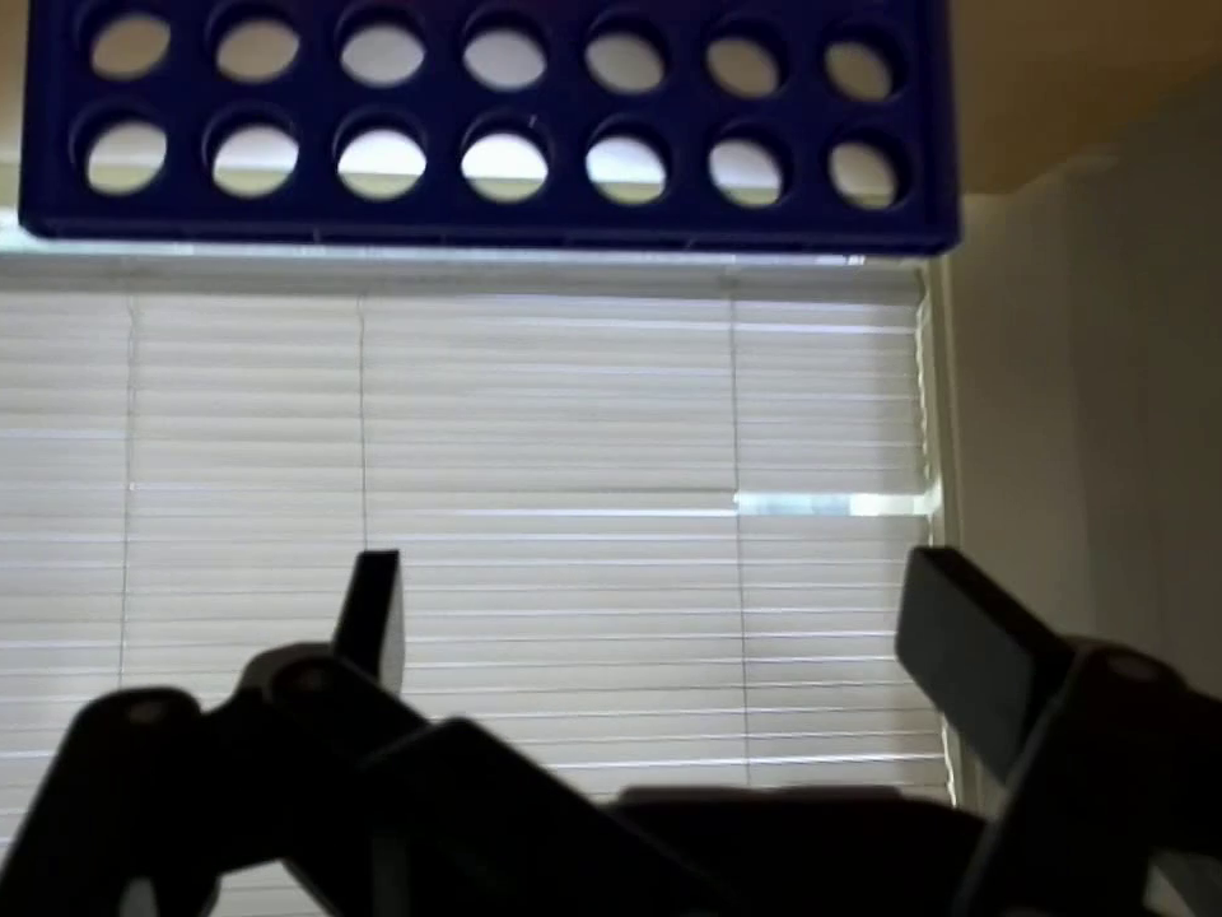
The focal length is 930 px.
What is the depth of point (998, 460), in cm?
83.2
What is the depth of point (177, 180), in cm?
24.8
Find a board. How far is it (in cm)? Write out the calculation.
Location: (489, 222)
Endpoints: (22, 129), (955, 129)
Span in the image = 955 - 22 = 933 px
Real span ≈ 25.7 cm
Depth = focal length · real span / span in the image = 930 · 25.7 / 933 = 25.6 cm
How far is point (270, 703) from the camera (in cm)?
11.1
